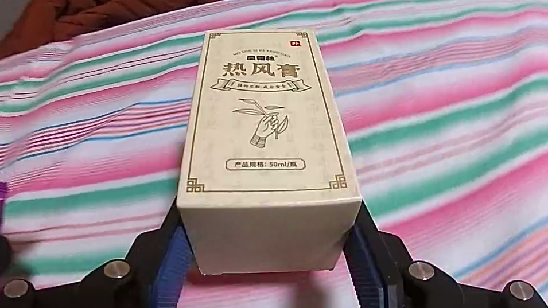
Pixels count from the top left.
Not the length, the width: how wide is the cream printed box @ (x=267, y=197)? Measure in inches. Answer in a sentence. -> The width across the cream printed box @ (x=267, y=197) works out to 2 inches.
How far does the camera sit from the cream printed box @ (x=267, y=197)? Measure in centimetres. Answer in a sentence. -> The cream printed box @ (x=267, y=197) is at a depth of 9 centimetres.
